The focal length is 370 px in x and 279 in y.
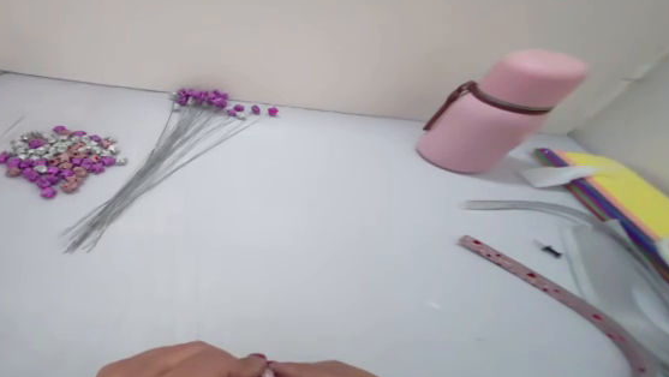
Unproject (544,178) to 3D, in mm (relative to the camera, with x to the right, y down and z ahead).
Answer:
(210, -22, 544)

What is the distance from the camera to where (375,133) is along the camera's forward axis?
1.759ft

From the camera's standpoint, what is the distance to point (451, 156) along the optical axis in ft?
1.641

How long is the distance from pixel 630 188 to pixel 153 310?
512mm

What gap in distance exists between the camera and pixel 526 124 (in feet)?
1.519

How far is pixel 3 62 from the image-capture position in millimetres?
380

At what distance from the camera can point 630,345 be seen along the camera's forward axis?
0.385 m

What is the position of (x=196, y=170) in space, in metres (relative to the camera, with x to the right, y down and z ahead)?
(-0.136, -0.022, 0.370)

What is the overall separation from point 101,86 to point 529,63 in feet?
1.534

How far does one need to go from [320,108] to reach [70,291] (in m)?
0.432

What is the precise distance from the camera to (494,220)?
1.513ft

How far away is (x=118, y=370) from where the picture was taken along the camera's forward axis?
0.163m

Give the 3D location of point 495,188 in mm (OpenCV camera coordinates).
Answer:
(154, -6, 509)

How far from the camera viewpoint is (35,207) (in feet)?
0.849

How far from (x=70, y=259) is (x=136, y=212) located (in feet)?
0.255

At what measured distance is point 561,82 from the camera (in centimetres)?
43.5
